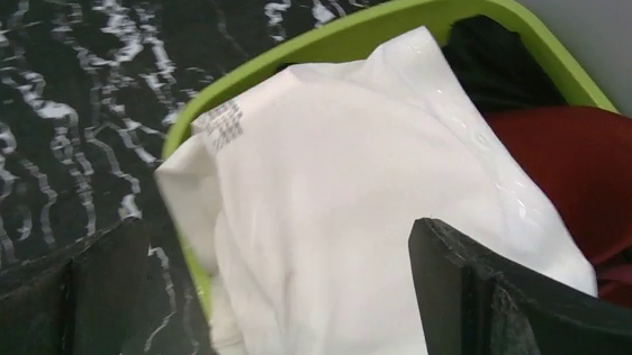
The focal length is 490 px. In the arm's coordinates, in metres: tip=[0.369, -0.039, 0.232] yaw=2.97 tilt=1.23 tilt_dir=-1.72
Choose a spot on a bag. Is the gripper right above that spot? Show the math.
Bag: at (354, 148)
Going straight down, the gripper lands at: (295, 268)
Error right in the picture ≈ 0.030 m
Error up in the picture ≈ 0.055 m
Picture right, in the arm's axes = (cos(yaw), sin(yaw)) = (cos(2.97), sin(2.97)) = (-0.985, 0.171)
Picture up, in the arm's axes = (-sin(yaw), cos(yaw)) = (-0.171, -0.985)
Move = error right * picture right + error up * picture up = 0.030 * (-0.985, 0.171) + 0.055 * (-0.171, -0.985) = (-0.039, -0.049) m
Goal = tip + move = (0.369, -0.039) + (-0.039, -0.049) = (0.330, -0.088) m
Distance to move = sqrt((-0.039)^2 + (-0.049)^2) = 0.063 m
Lined up (within 0.02 m)? 0.063 >= 0.02, so no
